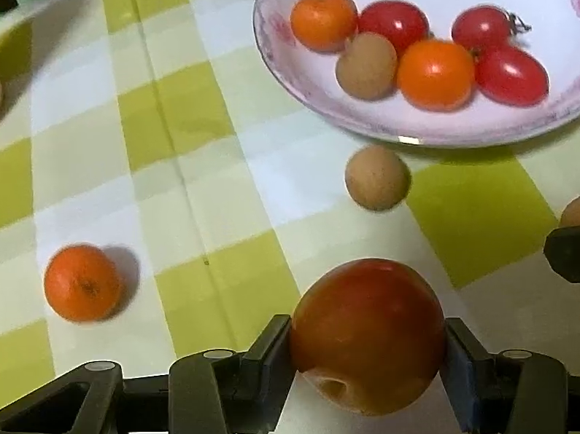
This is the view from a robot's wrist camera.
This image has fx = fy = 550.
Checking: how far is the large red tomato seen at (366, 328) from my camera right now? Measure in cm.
12.3cm

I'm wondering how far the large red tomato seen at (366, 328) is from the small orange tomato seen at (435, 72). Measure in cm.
13.5cm

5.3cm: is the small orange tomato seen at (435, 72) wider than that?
nope

